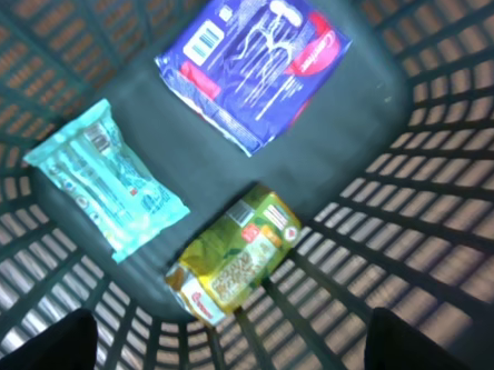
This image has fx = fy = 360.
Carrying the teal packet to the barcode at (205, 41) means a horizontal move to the right in the frame.
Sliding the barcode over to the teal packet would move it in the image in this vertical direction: down.
